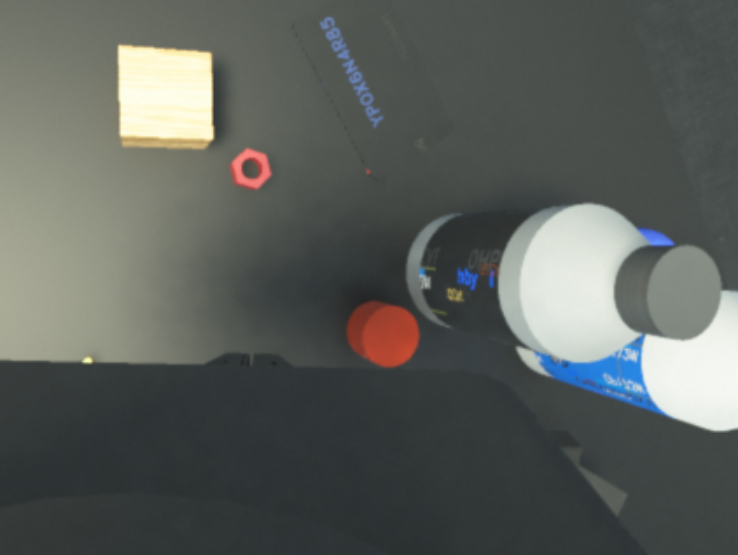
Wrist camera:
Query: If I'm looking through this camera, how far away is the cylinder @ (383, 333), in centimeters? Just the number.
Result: 27.9
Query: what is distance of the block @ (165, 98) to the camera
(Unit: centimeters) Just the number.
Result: 22.8
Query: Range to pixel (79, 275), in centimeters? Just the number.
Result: 24.4
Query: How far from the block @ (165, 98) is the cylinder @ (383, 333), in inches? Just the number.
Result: 5.6
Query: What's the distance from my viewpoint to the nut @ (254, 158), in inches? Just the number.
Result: 10.4
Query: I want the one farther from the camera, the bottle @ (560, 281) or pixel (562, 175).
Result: pixel (562, 175)
